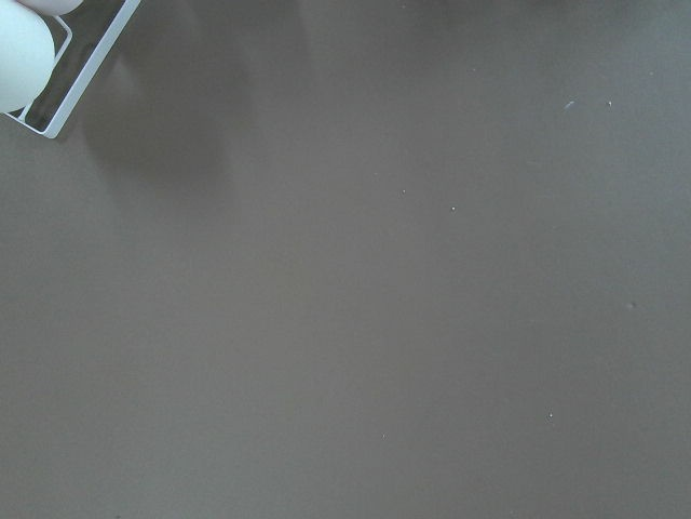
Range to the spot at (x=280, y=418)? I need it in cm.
About 40 cm
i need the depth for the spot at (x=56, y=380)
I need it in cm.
About 40 cm
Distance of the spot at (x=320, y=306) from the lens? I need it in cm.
About 40 cm
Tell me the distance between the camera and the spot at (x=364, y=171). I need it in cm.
About 41 cm
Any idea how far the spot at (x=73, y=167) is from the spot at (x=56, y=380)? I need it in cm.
About 17 cm
